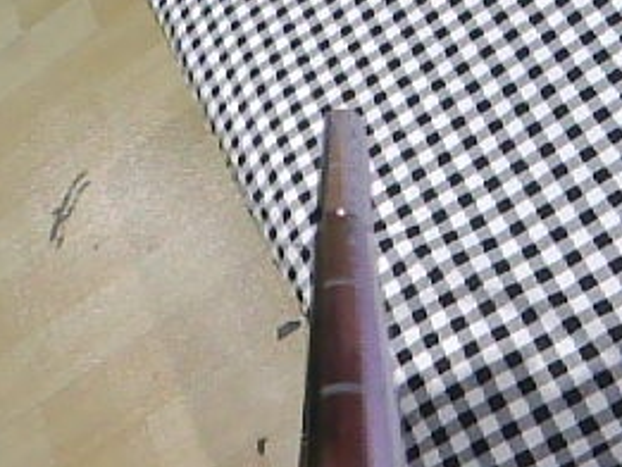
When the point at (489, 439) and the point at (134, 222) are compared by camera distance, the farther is the point at (134, 222).
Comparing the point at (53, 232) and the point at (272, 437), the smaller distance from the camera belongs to the point at (272, 437).
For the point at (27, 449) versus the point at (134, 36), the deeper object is the point at (134, 36).
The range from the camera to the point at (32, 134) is 6.3 feet.
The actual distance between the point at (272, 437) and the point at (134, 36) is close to 2.7 feet.
